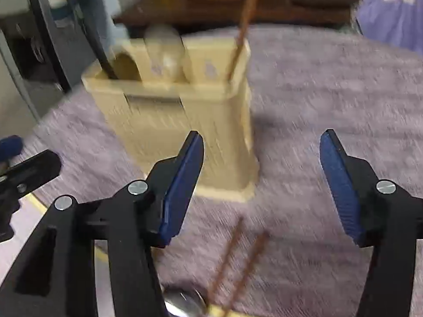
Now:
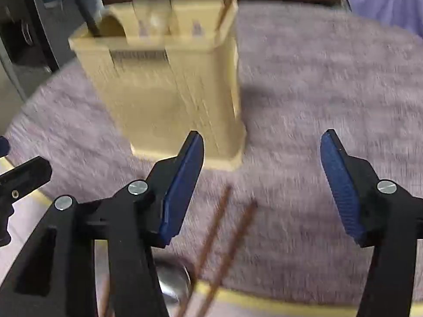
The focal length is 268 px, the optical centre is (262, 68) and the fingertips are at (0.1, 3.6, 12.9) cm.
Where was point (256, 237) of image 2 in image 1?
[267, 265]
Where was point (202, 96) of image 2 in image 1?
[215, 136]
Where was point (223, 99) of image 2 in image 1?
[235, 137]
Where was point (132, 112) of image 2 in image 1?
[146, 146]
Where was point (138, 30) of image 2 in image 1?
[151, 67]
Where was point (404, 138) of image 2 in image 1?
[412, 167]
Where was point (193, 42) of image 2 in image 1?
[207, 92]
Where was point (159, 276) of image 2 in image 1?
[173, 300]
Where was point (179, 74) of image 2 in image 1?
[194, 119]
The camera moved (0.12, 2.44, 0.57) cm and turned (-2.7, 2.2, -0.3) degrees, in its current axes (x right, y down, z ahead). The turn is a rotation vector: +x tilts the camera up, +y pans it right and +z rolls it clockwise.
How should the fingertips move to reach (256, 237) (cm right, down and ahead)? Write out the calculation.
Match in image 1: (267, 265)
Lens distortion: too large to triangulate
Depth ≈ 20.4 cm
Right of the camera ≈ -0.5 cm
Down from the camera ≈ 15.1 cm
From the fingertips = (right, down, depth) − fingertips = (-0.5, 15.1, 20.4) − (0.1, 3.6, 12.9) = (-0.6, 11.5, 7.5) cm
Between the fingers? no
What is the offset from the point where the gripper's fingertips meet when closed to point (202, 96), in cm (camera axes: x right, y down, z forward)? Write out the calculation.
Match in image 1: (215, 136)
Lens distortion: too large to triangulate
Depth ≈ 20.3 cm
Right of the camera = (x − centre x) × depth ÷ focal length = (202 − 262) × 20.3 ÷ 268 = -4.5 cm
Down from the camera = (y − centre y) × depth ÷ focal length = (96 − 68) × 20.3 ÷ 268 = 2.1 cm
From the fingertips = (right, down, depth) − fingertips = (-4.5, 2.1, 20.3) − (0.1, 3.6, 12.9) = (-4.6, -1.5, 7.4) cm
Between the fingers? no
